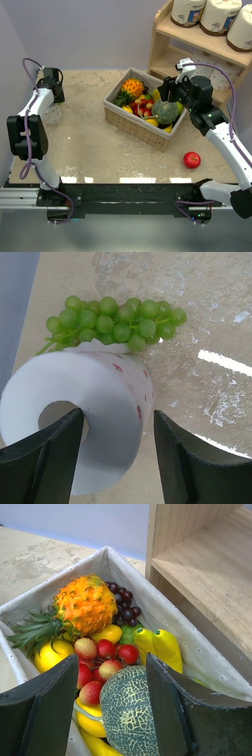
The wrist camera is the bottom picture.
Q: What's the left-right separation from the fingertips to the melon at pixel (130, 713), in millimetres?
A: right: 20 mm
